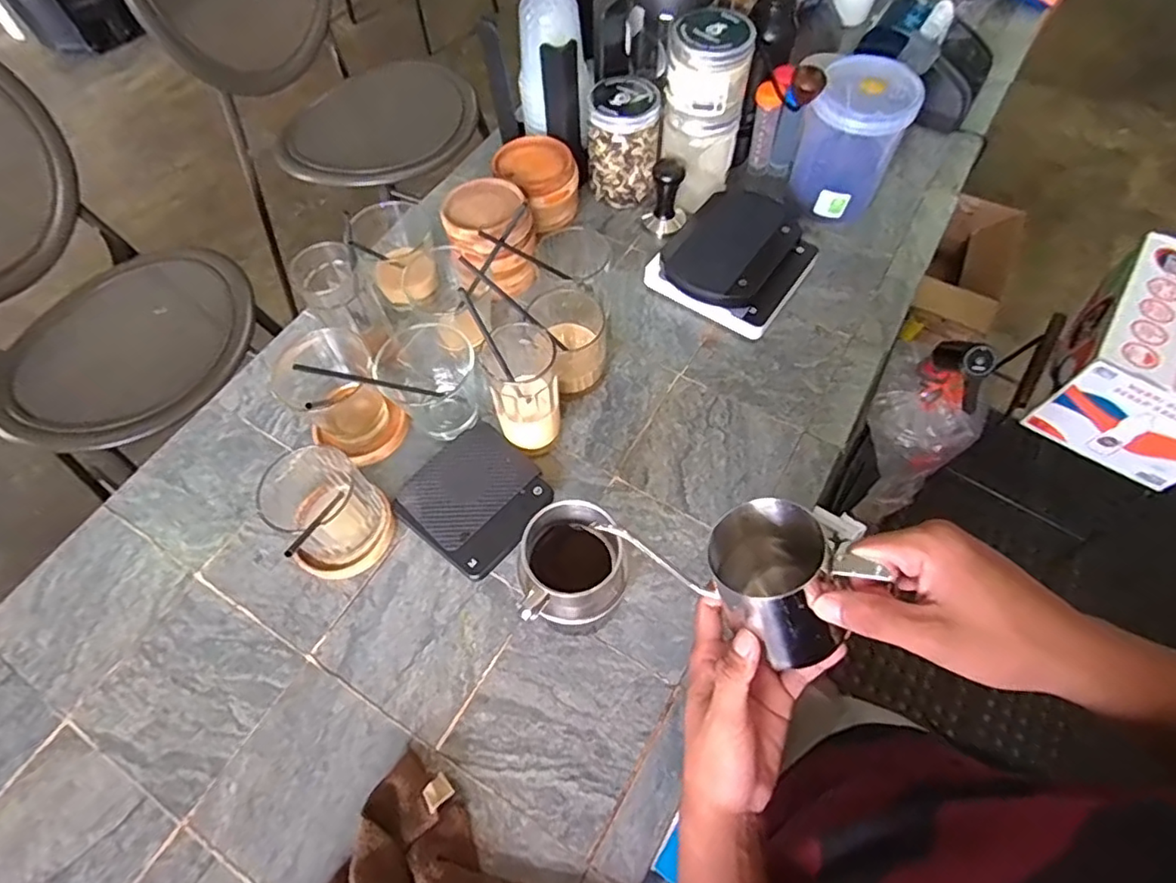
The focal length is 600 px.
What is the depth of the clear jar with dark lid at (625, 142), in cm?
78.6
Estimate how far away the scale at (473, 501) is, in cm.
60.7
